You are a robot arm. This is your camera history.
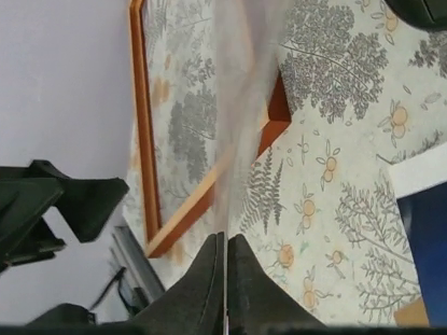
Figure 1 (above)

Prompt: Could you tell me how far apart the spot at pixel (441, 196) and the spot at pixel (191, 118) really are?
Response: approximately 35.9cm

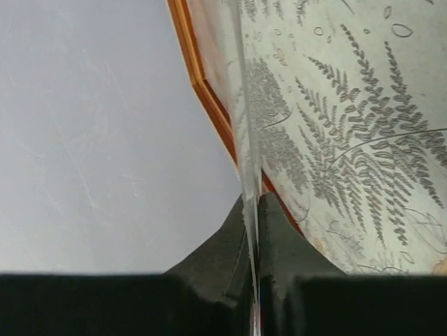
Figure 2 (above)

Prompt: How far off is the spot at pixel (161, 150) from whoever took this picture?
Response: approximately 65.3cm

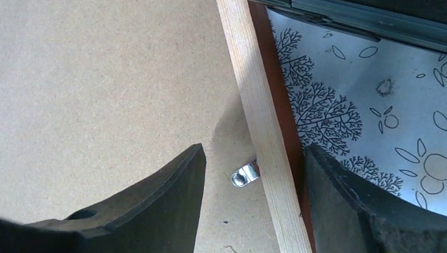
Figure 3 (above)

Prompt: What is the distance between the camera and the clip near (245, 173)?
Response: approximately 15.6cm

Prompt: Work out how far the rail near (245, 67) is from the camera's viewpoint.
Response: approximately 14.1cm

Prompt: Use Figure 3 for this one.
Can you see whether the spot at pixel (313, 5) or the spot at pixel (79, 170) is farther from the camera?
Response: the spot at pixel (79, 170)

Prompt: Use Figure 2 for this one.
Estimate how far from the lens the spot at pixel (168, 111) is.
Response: approximately 65.2cm

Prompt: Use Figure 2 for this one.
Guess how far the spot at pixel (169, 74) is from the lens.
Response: approximately 65.1cm

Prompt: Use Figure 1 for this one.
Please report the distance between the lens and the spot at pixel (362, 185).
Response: approximately 26.9cm

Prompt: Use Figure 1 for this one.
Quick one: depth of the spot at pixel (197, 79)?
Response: approximately 52.2cm

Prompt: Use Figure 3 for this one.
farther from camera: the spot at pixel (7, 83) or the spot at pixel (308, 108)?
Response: the spot at pixel (7, 83)

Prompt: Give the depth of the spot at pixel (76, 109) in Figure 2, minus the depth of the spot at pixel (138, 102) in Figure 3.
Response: 45.2cm

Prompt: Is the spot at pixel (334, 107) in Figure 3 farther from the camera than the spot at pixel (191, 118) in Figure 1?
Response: no

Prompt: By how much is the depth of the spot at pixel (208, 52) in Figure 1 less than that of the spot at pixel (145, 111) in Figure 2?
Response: 15.2cm

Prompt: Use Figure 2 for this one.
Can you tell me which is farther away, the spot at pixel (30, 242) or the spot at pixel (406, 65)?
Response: the spot at pixel (30, 242)

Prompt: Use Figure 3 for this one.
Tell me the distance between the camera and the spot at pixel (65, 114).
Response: approximately 21.6cm

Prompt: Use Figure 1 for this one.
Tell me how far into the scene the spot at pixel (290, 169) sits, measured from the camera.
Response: approximately 33.9cm

